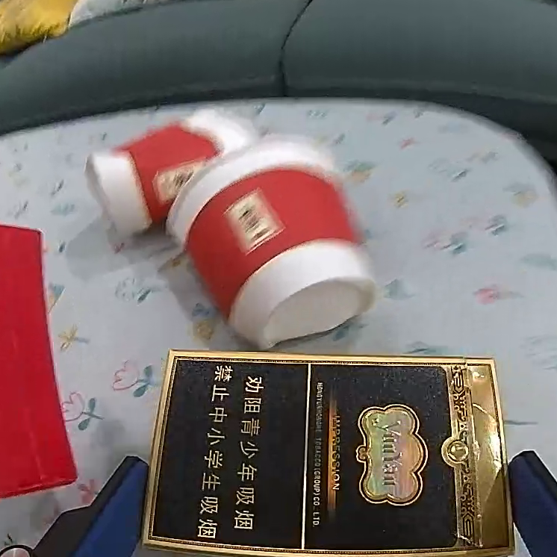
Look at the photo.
Is the red paper cup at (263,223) under 120 millimeters wide? Write 1 for yes and 0 for no.
Answer: 1
Toward the black-and-gold cigarette box at (281,455), does the red paper cup need to move up or down in the image?
Answer: down
To get the black-and-gold cigarette box at (281,455) over to the red paper cup, would it have to move closer to the camera or farther from the camera?
Answer: farther
